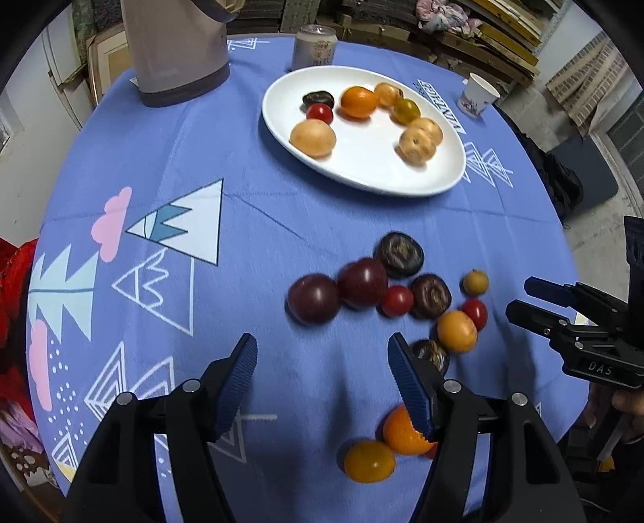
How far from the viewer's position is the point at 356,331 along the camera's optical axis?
0.647 feet

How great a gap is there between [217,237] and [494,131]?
1.841ft

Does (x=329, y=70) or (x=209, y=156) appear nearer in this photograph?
(x=209, y=156)

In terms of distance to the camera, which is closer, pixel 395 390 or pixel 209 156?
pixel 395 390

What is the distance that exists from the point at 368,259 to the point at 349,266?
16mm

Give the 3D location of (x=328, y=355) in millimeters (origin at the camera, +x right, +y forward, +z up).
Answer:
(4, 188, -64)

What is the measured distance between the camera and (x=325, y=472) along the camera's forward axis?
0.505 feet

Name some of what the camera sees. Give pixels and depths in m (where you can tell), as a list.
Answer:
- beige kettle [177, 48]
- yellow fruit [368, 461]: 0.137 m
- paper cup [479, 95]: 0.307 m
- white plate [362, 177]

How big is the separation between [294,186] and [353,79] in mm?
230

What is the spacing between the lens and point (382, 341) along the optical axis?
0.649 feet

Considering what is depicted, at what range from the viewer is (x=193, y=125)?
238mm

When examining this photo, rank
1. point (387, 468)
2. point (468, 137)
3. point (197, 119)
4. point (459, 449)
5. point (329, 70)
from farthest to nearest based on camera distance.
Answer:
point (468, 137) → point (329, 70) → point (197, 119) → point (387, 468) → point (459, 449)

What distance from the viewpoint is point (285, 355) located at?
0.182 m

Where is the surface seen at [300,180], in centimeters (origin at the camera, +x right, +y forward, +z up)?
(-2.2, 23.3, 9.3)

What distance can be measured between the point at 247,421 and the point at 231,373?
0.108m

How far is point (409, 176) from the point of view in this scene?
0.832ft

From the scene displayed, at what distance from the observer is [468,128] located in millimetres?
342

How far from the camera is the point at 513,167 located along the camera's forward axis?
1.104 feet
